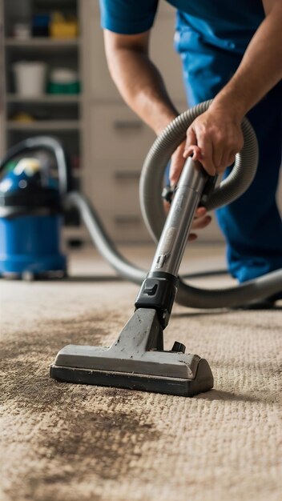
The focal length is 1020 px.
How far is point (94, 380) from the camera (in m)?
1.831
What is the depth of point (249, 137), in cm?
220.1
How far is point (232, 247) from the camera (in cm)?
279.1
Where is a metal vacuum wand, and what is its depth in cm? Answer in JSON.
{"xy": [150, 318], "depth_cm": 185.4}
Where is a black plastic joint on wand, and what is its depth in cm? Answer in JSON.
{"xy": [158, 294], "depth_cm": 188.2}
